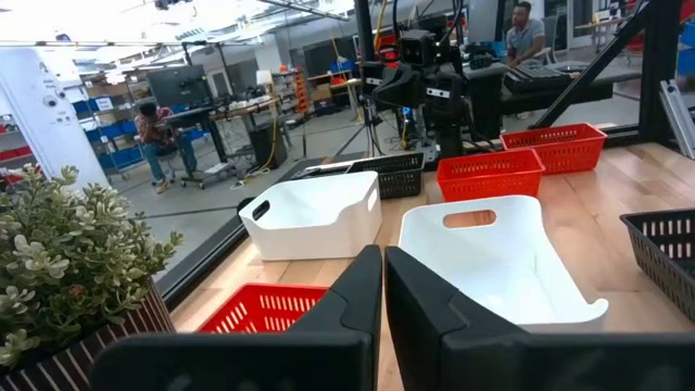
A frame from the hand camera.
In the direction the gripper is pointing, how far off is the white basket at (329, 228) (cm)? 35.1
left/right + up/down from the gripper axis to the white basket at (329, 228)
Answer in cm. 4.1 to the left; 15.1 down
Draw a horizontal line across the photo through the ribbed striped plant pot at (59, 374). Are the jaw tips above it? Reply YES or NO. YES
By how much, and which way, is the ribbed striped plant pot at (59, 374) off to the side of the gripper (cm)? 20.1 to the left
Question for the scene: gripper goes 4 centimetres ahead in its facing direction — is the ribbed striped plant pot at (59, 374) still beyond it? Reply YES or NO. YES
